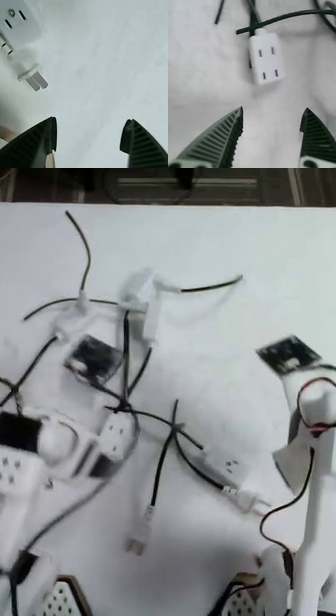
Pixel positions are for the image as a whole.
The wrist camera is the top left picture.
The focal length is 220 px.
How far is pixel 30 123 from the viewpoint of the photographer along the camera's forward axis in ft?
0.700

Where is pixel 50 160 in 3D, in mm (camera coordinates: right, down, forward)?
(-35, 81, 234)

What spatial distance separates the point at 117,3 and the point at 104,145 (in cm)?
13.3

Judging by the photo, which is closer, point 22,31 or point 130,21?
point 22,31

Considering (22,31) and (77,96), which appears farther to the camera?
(77,96)

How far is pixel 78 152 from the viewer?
0.752 feet

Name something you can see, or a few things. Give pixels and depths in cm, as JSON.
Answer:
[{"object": "two-prong plug", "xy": [31, 79], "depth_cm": 18.0}]

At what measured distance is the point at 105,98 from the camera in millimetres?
207

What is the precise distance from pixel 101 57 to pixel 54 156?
11.5cm

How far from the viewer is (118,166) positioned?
0.238 metres

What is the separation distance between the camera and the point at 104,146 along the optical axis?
0.746 feet

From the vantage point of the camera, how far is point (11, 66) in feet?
0.627

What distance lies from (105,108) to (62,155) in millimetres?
69

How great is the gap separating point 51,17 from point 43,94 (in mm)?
67

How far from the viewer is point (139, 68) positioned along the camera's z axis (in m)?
0.197

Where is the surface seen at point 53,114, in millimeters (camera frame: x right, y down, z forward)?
(-29, 29, 210)

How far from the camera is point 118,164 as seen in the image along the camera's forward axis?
23.7 centimetres
